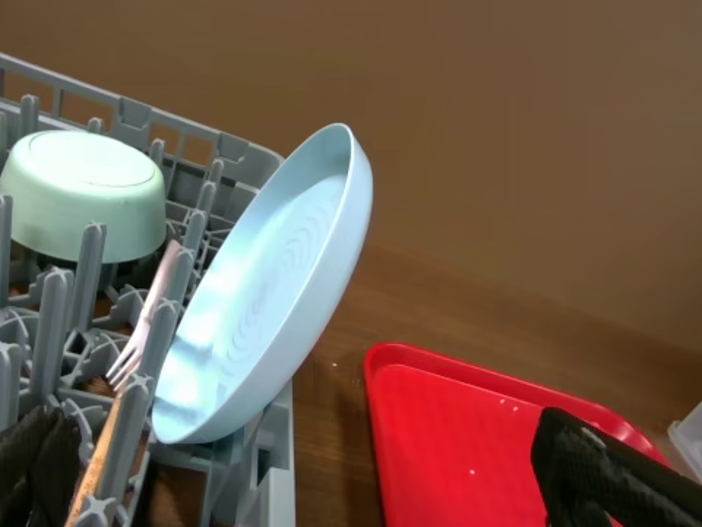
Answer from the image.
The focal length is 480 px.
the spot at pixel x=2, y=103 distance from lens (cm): 39.9
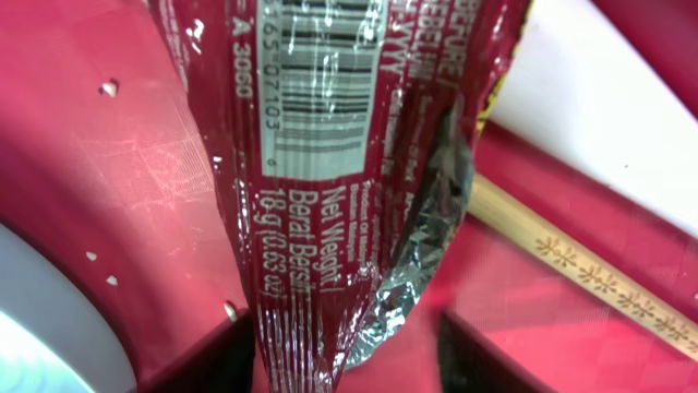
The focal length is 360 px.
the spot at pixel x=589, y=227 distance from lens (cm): 7.5
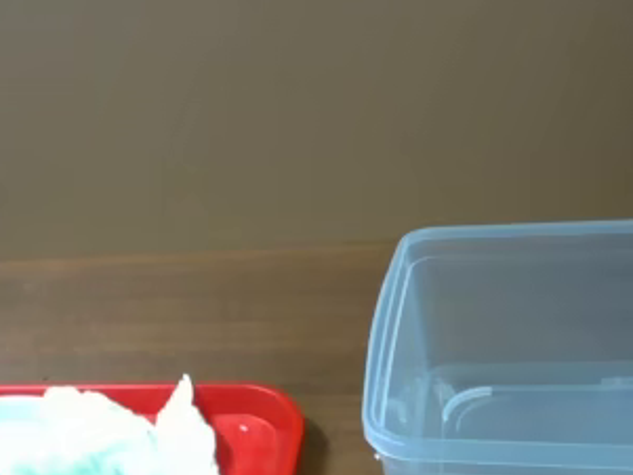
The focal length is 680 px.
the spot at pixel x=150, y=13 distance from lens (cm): 57.5
